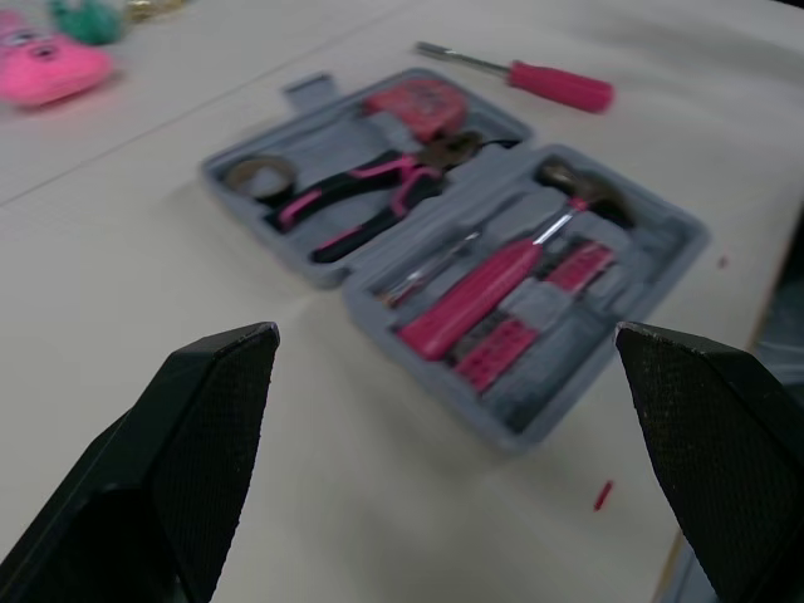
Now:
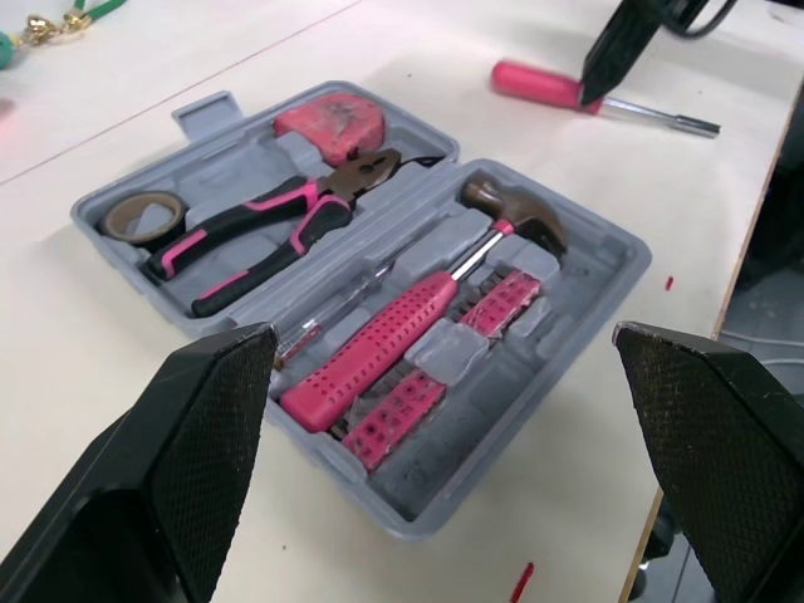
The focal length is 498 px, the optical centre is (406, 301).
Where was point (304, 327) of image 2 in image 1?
[410, 277]
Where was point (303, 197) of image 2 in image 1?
[397, 169]
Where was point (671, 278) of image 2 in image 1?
[725, 258]
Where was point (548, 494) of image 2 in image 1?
[622, 429]
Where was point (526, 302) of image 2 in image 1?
[602, 268]
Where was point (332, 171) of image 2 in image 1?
[422, 148]
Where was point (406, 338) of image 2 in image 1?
[498, 292]
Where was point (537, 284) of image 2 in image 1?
[610, 253]
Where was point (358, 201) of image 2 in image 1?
[448, 175]
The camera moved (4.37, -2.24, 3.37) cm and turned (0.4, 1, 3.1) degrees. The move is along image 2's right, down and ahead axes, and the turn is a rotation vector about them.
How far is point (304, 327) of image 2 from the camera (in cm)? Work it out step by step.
Same point in image 1: (410, 277)
Lens distortion: small
Corrected for the turn = (410, 277) rotated by (-0.4, -1, -3.1) degrees = (400, 281)
Disparity in x = 400 - 304 = 96 px
Pixels from centre = 400 - 406 = -6 px
Depth = (focal length * move right - pixels from centre * move ahead) / disparity = (498 * 4.37 - (-6) * 3.37) / 96 = (2176.26 - (-20.22)) / 96 = 2196.48 / 96 = 22.9 cm
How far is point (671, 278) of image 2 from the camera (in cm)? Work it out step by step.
Same point in image 1: (725, 258)
Lens distortion: small
Corrected for the turn = (725, 258) rotated by (-0.4, -1, -3.1) degrees = (710, 245)
Disparity in x = 710 - 671 = 39 px
Pixels from centre = 710 - 406 = 304 px
Depth = (focal length * move right - pixels from centre * move ahead) / disparity = (498 * 4.37 - 304 * 3.37) / 39 = (2176.26 - 1024.48) / 39 = 1151.78 / 39 = 29.5 cm
